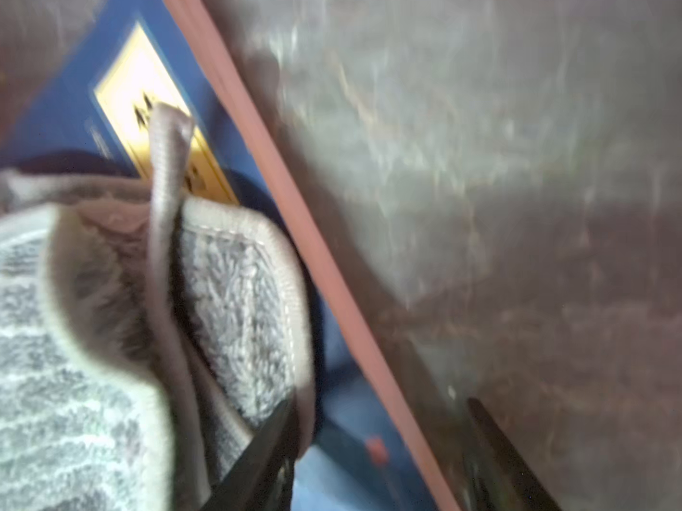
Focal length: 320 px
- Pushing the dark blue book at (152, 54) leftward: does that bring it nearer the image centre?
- No
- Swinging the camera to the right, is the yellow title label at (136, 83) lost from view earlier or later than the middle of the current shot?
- Earlier
